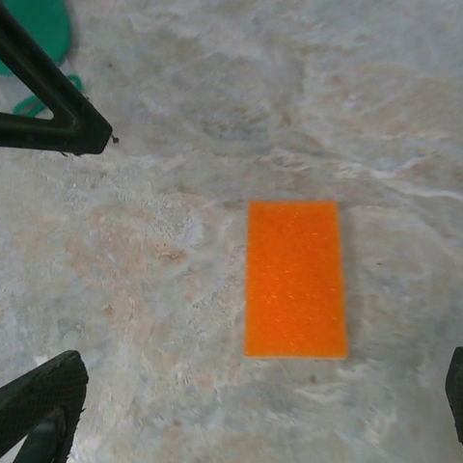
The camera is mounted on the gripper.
Q: What's the fingertip-to-target distance if the target is the orange sponge? A rough figure will do. Reply in plain English.
A: The gap is 17 centimeters.
